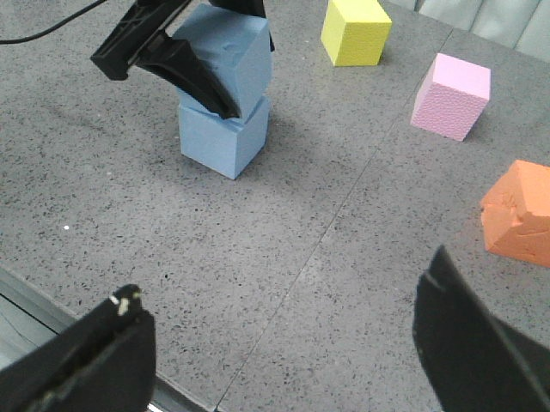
From where the camera sits, does the spot at pixel (157, 142) lie nearer than the spot at pixel (200, 248)?
Options: No | Yes

No

From where the camera sits, does the spot at pixel (548, 316) lie nearer than the spot at pixel (399, 150)?
Options: Yes | No

Yes

From where the camera sits, does the spot at pixel (103, 135) lie nearer than the spot at pixel (215, 386)?
Options: No | Yes

No

